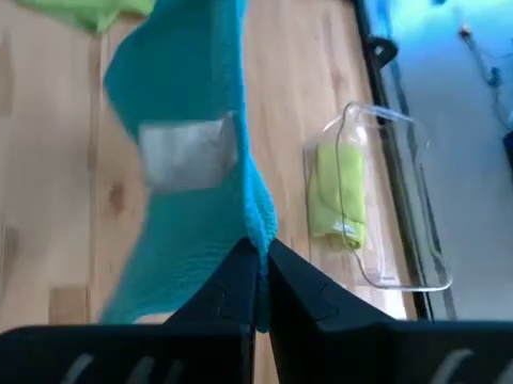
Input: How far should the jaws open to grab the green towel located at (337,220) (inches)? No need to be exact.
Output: 3in or so.
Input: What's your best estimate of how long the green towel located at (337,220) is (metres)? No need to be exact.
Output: Probably 0.17m.
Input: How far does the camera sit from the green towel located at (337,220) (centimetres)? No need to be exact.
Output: Around 53cm.
